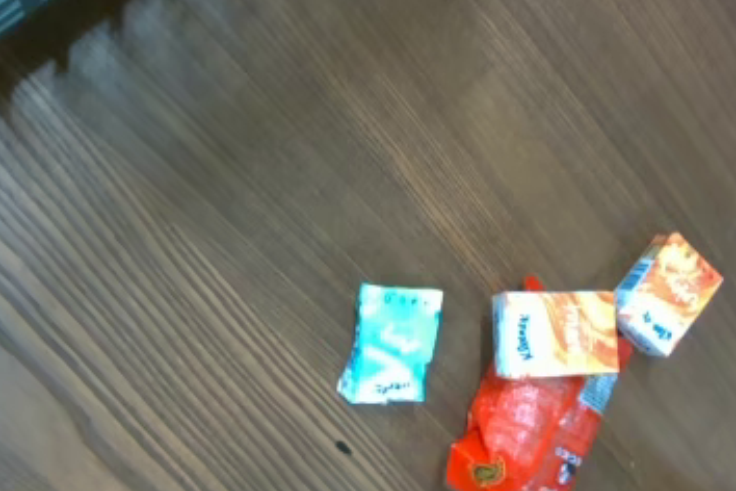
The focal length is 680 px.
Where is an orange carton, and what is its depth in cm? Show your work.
Location: (668, 286)
Edges: (630, 338), (695, 251)
Span in the image = sqrt((695 - 630)^2 + (338 - 251)^2) = 109 px
Actual span ≈ 7.5 cm
Depth = focal length * actual span / span in the image = 680 * 7.5 / 109 = 46.8 cm
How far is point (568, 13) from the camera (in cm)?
45.1
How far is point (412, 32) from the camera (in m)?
0.416
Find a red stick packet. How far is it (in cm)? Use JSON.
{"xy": [535, 417], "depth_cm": 43.1}
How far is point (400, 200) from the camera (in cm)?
42.6
